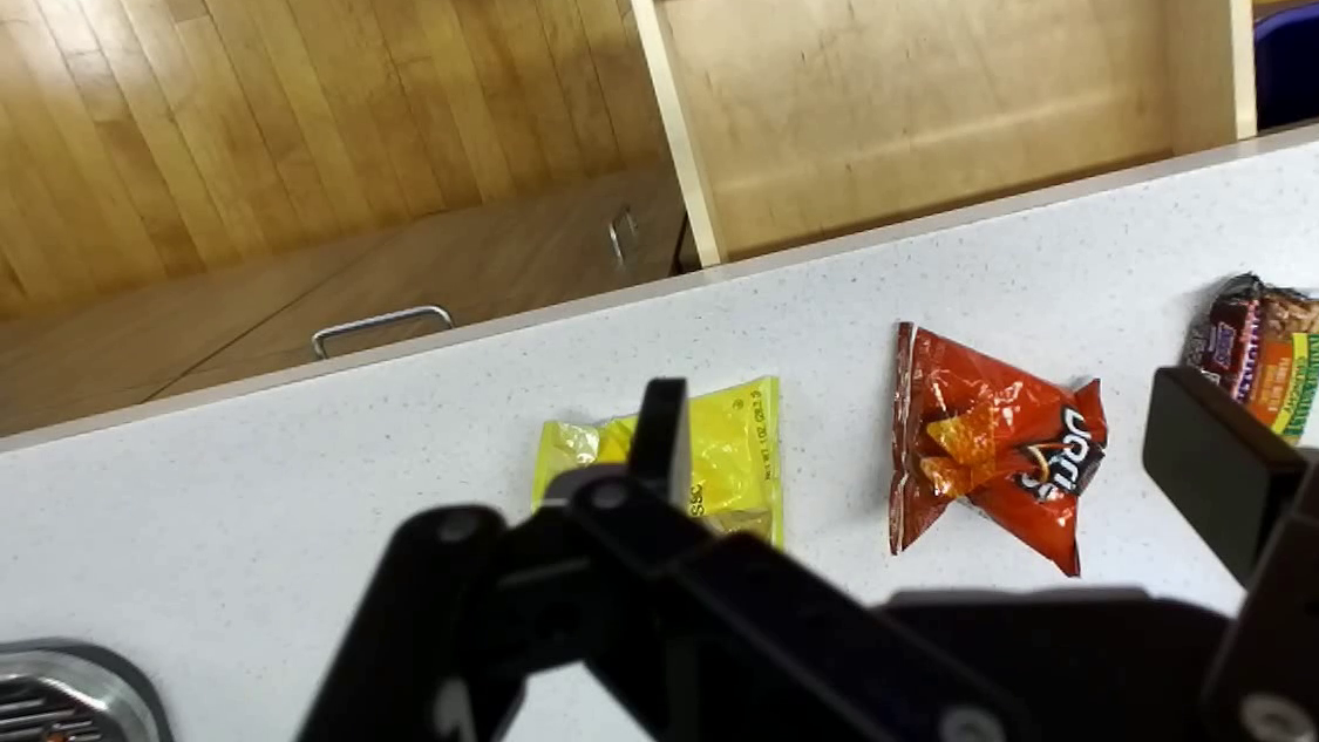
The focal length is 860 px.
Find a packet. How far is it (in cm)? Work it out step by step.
Pixel: (998, 435)
Edge pixels: (893, 437), (1099, 463)
Apparent span = √((1099 − 893)² + (463 − 437)²) = 208 px
Physical span ≈ 11.1 cm
Distance from the camera = focal length × physical span ÷ apparent span = 860 × 11.1 ÷ 208 = 45.9 cm
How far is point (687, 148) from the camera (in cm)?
54.5
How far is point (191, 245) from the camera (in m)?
1.497
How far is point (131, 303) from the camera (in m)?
1.362
